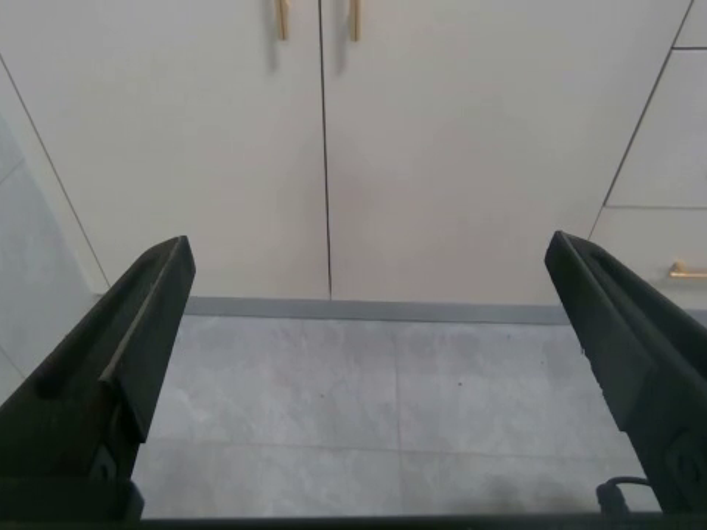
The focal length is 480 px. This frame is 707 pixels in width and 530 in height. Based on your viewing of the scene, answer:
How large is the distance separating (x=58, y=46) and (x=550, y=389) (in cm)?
94.5

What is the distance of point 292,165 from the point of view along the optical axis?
0.701 metres

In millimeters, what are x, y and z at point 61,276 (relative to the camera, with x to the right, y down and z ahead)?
(-491, 19, 785)

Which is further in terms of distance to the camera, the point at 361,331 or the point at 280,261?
the point at 361,331

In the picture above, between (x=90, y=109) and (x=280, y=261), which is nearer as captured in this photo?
(x=90, y=109)

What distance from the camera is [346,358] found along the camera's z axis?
3.126ft

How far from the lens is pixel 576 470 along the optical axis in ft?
2.614

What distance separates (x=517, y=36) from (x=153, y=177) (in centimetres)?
53.4

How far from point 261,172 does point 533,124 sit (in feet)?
1.270

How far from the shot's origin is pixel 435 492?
0.765 meters

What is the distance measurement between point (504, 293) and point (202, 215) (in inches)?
21.59

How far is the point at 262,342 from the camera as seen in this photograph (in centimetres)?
98.3

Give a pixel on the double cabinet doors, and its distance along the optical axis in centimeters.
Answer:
(326,133), 66.5 centimeters

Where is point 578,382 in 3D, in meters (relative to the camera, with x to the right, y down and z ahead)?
(0.423, 0.221, 0.911)

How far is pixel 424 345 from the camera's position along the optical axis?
97.7cm

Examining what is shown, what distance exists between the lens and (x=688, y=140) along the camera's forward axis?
670mm

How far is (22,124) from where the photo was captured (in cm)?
65.3

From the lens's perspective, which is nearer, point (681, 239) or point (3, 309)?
point (3, 309)
